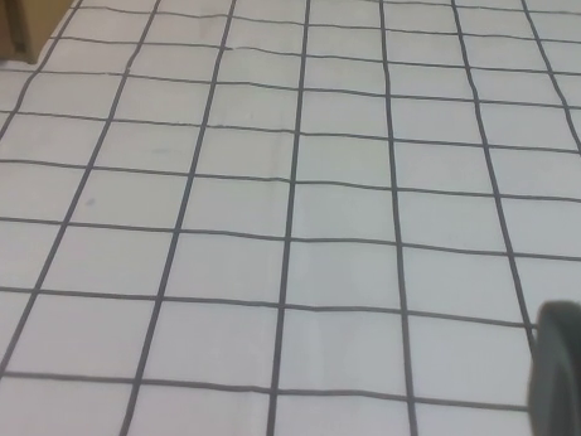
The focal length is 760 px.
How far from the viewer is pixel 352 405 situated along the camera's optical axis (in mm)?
261

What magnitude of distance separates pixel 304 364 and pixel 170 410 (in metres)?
0.049

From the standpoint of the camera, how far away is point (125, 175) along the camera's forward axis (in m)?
0.352

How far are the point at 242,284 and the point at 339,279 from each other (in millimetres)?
39

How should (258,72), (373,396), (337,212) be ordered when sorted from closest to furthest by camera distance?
1. (373,396)
2. (337,212)
3. (258,72)

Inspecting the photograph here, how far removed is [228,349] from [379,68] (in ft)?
0.709

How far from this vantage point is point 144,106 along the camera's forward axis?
0.395m

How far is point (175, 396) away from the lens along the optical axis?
0.262 metres

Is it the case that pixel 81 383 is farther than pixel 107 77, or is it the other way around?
pixel 107 77

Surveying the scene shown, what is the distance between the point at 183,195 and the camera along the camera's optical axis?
1.122ft

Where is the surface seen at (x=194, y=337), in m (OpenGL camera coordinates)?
(-0.035, -0.044, -0.281)

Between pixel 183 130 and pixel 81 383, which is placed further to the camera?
pixel 183 130

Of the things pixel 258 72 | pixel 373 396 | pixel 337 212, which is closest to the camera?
pixel 373 396

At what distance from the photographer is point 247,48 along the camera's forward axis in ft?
1.456

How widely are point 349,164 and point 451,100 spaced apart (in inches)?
3.29

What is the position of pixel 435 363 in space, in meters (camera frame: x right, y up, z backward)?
(0.052, -0.053, -0.276)

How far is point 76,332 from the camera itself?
0.925 feet

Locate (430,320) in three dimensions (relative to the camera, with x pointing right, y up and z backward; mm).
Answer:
(53, -39, -291)

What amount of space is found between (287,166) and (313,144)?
0.023 meters

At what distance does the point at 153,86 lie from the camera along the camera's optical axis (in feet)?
1.343

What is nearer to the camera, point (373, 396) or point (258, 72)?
point (373, 396)

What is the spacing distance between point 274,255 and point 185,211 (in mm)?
48

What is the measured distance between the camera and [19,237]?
0.319 meters
